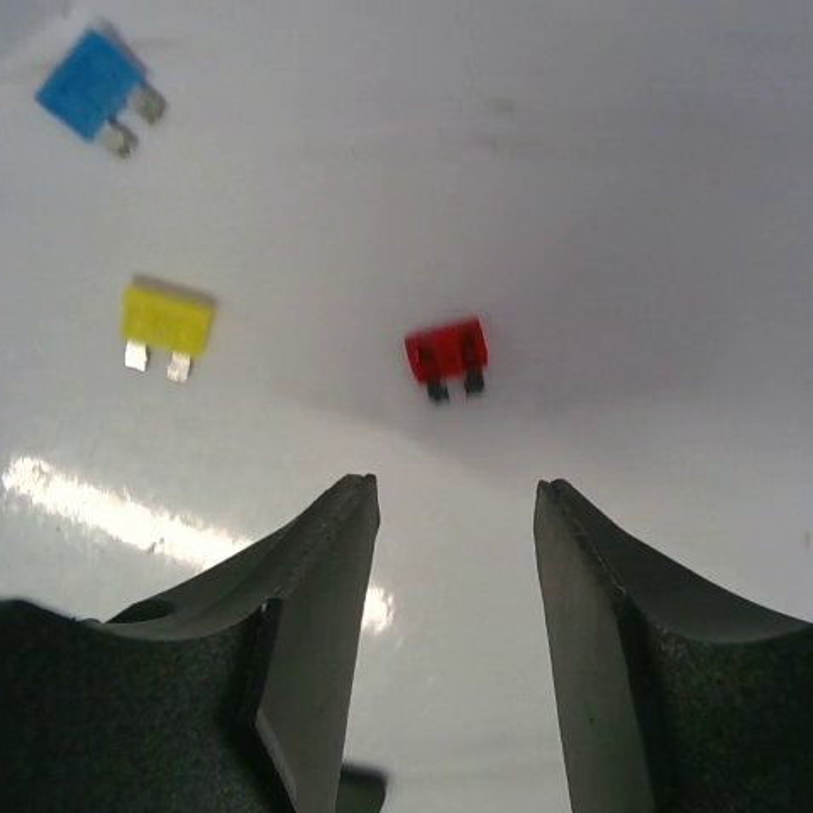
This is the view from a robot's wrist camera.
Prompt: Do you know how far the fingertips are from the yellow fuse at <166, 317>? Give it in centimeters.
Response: Approximately 7.4 centimeters

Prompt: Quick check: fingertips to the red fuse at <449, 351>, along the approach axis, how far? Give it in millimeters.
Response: Approximately 31 millimeters

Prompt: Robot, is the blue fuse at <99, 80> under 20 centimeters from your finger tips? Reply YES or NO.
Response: YES

